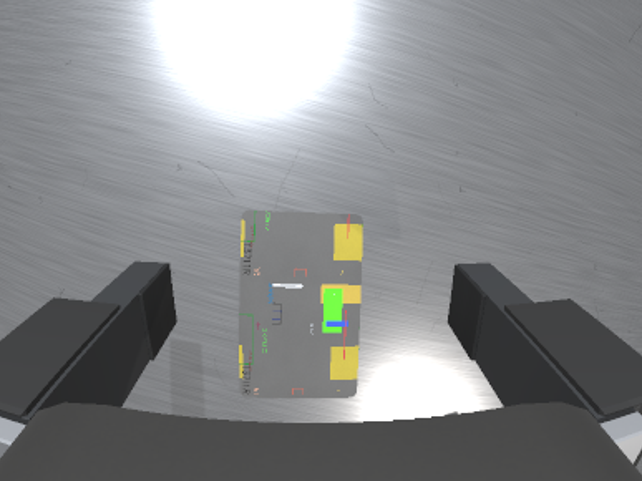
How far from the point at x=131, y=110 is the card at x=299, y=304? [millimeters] 119 mm
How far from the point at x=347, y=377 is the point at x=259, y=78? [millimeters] 144 mm
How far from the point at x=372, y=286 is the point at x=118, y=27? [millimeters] 180 mm
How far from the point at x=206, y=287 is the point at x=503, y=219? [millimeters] 146 mm
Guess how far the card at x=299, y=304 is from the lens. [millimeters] 181 mm
